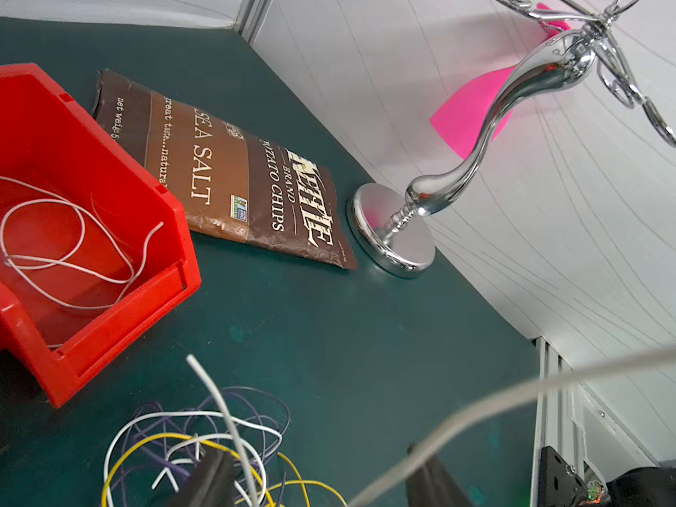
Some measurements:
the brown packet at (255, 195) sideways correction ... left: 67 mm
